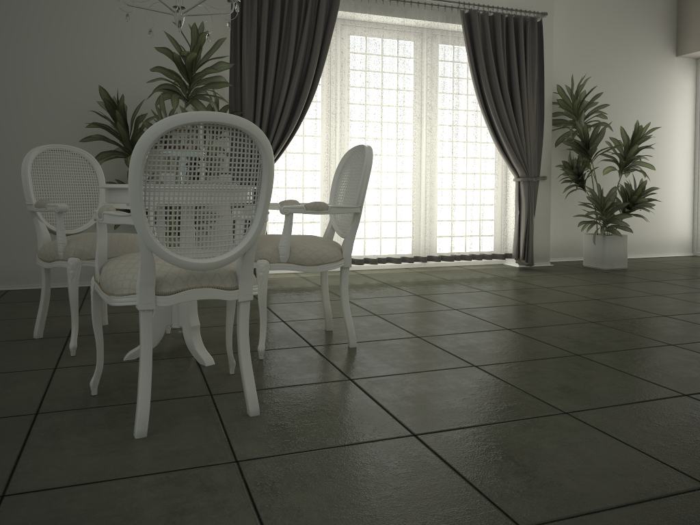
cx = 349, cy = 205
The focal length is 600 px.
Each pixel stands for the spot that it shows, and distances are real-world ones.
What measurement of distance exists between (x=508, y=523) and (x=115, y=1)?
4.92 meters

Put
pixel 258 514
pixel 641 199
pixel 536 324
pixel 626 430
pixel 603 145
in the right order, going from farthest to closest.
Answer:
1. pixel 603 145
2. pixel 641 199
3. pixel 536 324
4. pixel 626 430
5. pixel 258 514

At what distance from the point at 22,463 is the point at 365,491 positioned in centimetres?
101

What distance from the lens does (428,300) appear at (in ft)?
14.6

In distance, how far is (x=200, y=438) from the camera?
196 centimetres

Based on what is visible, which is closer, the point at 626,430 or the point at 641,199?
the point at 626,430

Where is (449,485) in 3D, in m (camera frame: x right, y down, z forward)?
(0.27, 0.77, 1.66)

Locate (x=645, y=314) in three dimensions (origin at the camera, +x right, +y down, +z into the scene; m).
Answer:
(1.95, 0.72, 3.99)

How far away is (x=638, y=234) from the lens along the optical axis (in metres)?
7.40

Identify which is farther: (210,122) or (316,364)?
(316,364)

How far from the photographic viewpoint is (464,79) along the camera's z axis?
20.0ft

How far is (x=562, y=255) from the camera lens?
703cm

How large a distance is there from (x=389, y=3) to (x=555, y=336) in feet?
12.3

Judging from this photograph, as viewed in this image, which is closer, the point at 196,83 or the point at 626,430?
the point at 626,430

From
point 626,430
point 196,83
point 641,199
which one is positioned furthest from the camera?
point 641,199

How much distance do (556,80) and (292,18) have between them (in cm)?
332

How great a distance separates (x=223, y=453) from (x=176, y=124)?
1024 mm

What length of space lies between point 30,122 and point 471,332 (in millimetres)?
3800

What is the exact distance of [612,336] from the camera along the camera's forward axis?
338cm

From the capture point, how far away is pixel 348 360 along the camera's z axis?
2870 mm

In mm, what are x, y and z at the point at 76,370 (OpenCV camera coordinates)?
(-1212, 734, 2679)

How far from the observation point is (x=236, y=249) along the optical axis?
6.83 ft

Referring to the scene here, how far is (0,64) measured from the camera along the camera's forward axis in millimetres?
4751
